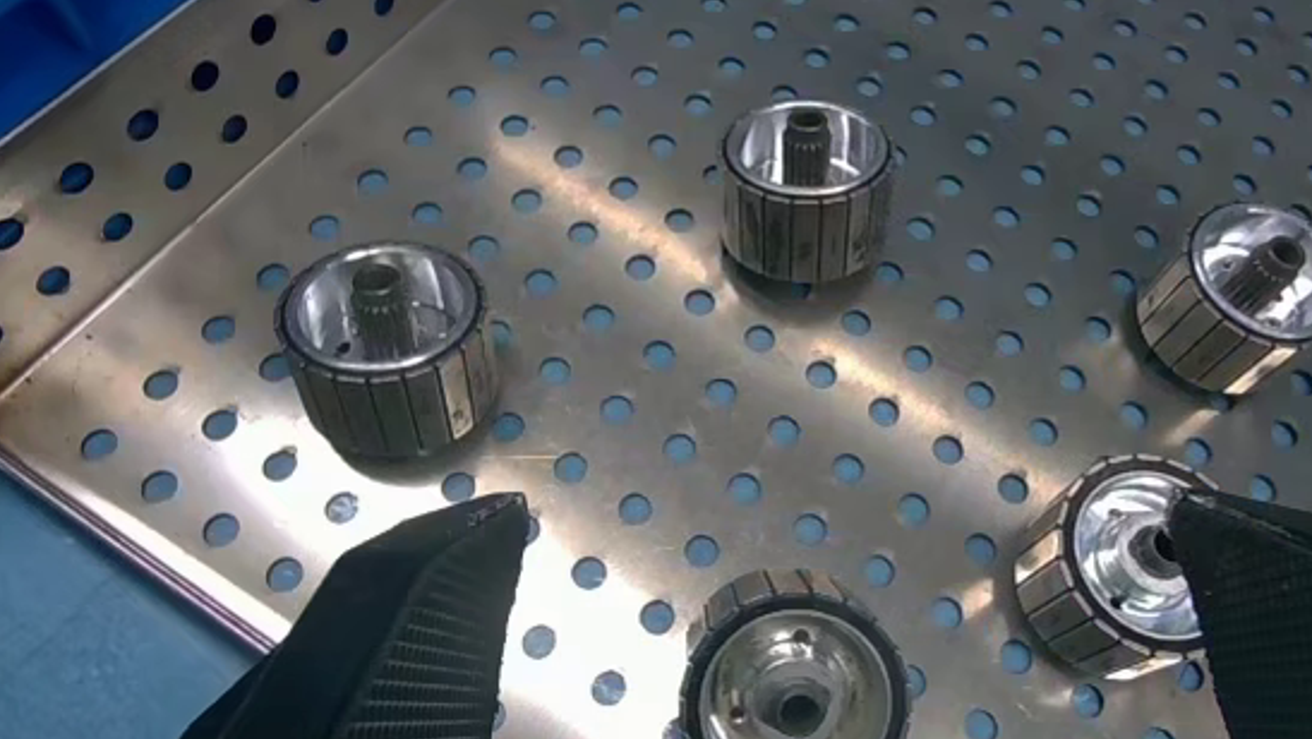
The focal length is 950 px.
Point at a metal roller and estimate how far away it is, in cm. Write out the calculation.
Pixel: (382, 320)
Edge pixels: (292, 367), (484, 335)
Size in pixels = sqrt((484 - 292)^2 + (367 - 335)^2) = 195 px
Physical size ≈ 3.5 cm
Depth = focal length * physical size / size in pixels = 950 * 3.5 / 195 = 17.1 cm
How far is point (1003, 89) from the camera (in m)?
0.263
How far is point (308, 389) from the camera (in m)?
0.178
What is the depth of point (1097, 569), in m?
0.175
